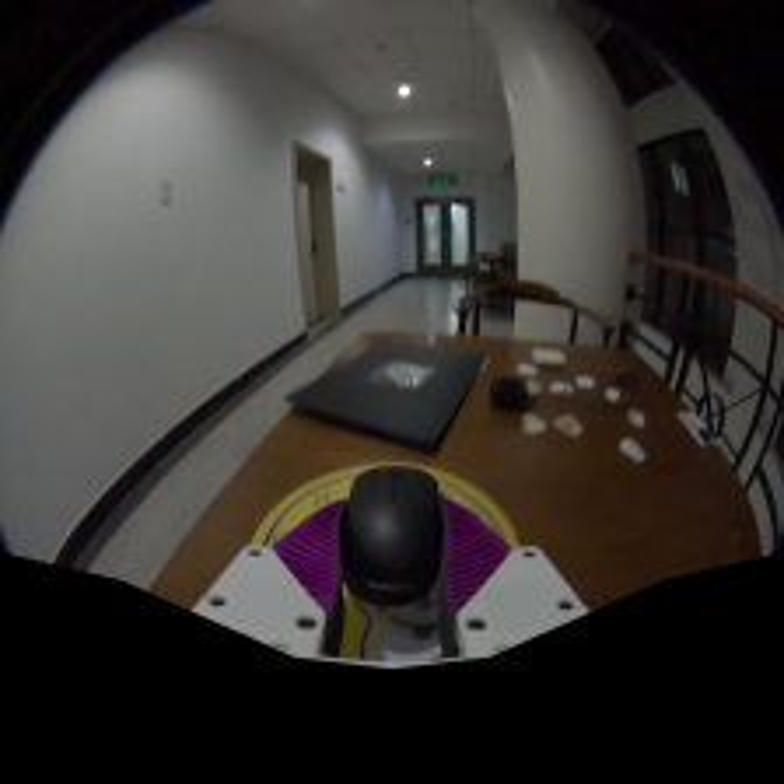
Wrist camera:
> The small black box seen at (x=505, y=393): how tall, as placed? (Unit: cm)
3.5
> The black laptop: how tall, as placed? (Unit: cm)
1.9
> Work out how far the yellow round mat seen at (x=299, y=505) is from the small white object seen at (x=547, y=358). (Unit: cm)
49.9
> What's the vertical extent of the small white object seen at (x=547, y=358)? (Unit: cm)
1.9
